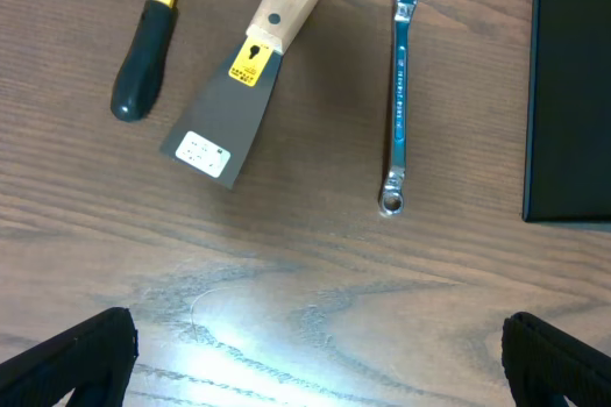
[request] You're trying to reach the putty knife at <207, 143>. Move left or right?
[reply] Pretty sure it's left.
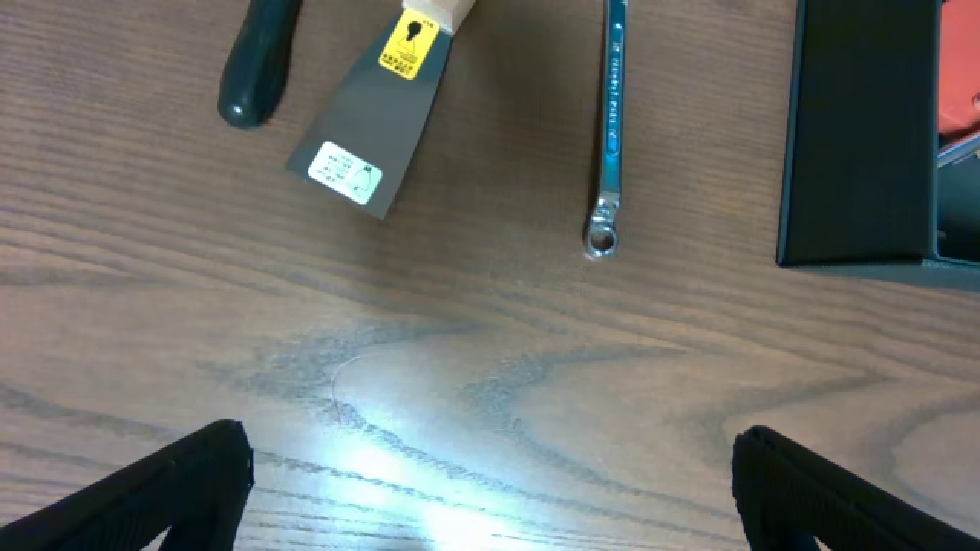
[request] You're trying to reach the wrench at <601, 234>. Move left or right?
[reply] Pretty sure it's right.
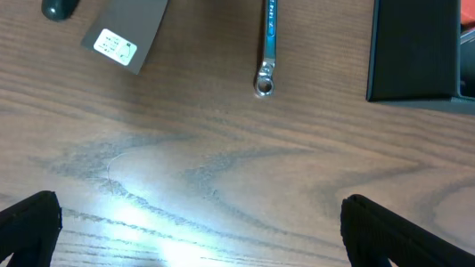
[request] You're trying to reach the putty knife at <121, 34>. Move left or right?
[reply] Pretty sure it's left.
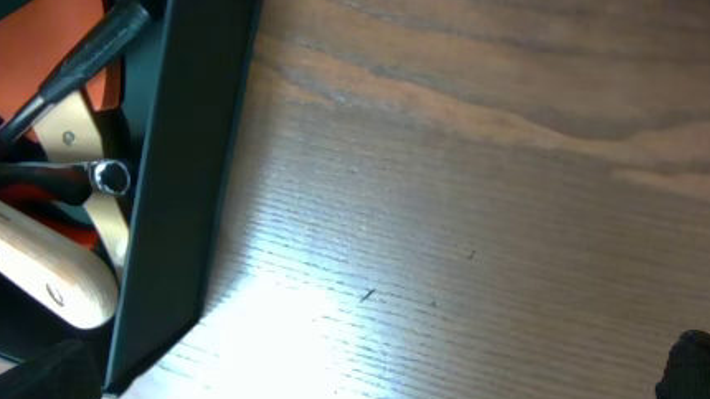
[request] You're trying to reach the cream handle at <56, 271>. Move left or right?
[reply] Pretty sure it's left.
